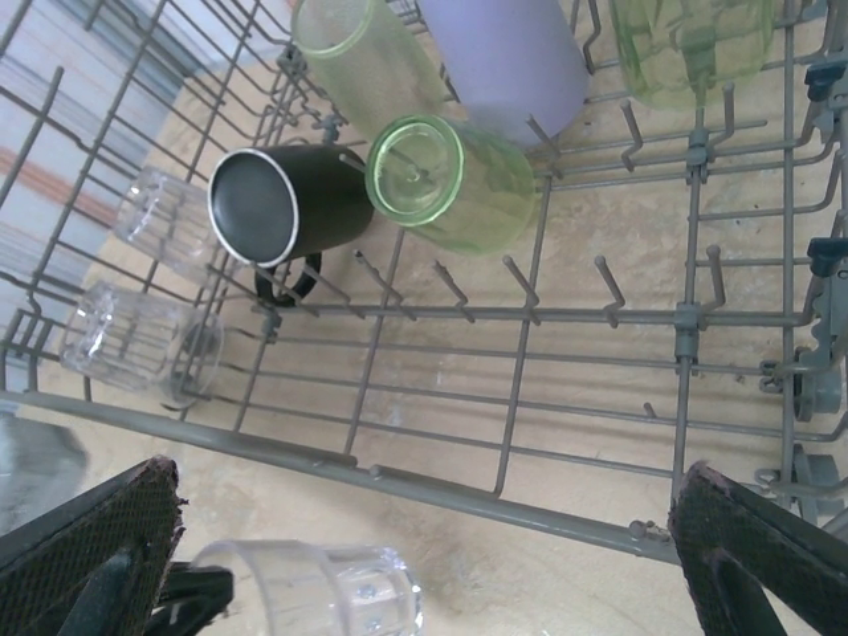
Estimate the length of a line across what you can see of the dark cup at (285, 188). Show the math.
Actual size ≈ 7.2 cm
Edges: (276, 147), (301, 256)
Apparent size = √((301 − 276)² + (256 − 147)²) = 112 px
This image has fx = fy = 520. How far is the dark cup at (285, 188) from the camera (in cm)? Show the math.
Depth = focal length × actual size ÷ apparent size = 520 × 7.2 ÷ 112 = 33.4 cm
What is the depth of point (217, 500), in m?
0.424
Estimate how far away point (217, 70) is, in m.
0.735
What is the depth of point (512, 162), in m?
0.319
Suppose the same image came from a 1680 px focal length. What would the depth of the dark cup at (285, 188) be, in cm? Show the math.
Depth = focal length × actual size ÷ apparent size = 1680 × 7.2 ÷ 112 = 108.0 cm
